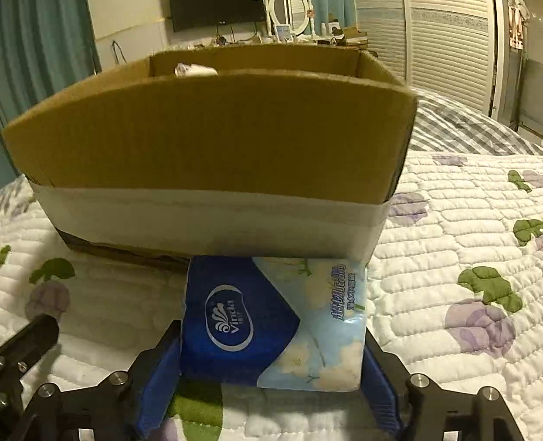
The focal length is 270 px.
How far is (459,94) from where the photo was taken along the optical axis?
5.129ft

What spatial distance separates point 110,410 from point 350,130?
4.27 inches

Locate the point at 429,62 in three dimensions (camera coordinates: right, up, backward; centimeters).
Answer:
(128.1, 135.9, -165.3)

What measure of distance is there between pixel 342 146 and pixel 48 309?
7.75 inches

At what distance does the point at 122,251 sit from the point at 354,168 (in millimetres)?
135

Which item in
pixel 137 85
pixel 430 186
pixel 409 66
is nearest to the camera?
pixel 137 85

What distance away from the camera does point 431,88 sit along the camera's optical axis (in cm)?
176.9

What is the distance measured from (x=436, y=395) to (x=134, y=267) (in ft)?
0.561

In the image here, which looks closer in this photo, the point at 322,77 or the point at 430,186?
the point at 322,77

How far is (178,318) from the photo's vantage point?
0.128m

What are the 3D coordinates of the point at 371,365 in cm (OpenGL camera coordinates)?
(3.5, -4.9, -7.8)

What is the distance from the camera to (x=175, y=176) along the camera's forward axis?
0.322 feet

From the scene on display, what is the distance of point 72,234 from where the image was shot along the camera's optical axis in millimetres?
142

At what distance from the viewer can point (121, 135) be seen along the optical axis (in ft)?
0.290

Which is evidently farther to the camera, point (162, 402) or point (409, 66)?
point (409, 66)

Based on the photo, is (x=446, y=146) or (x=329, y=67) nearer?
(x=329, y=67)

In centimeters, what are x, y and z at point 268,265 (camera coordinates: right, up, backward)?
(-0.1, -1.8, -10.6)

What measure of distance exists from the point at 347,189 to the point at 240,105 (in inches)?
1.79

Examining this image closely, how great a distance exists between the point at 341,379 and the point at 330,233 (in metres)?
0.057

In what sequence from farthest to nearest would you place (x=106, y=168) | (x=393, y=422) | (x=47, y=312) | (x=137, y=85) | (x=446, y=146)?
1. (x=446, y=146)
2. (x=47, y=312)
3. (x=106, y=168)
4. (x=137, y=85)
5. (x=393, y=422)

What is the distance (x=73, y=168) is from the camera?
103 mm

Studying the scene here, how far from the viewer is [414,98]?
0.067 m

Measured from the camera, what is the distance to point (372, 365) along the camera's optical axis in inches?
3.06
